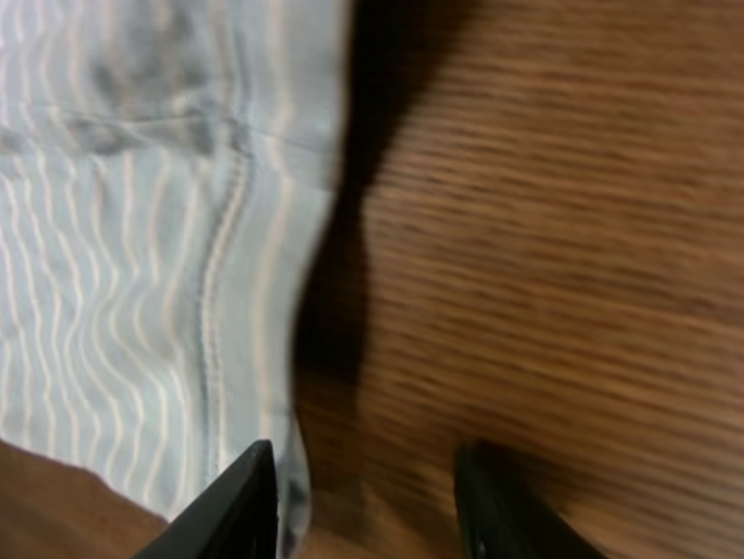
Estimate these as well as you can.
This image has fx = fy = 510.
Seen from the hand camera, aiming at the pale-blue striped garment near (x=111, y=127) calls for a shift up.
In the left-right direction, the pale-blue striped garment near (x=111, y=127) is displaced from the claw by 5.5 cm left.
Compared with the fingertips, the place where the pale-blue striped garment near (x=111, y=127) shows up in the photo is higher.
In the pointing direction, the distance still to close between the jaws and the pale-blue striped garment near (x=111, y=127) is 3.6 cm.
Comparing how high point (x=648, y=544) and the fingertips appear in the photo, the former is lower.
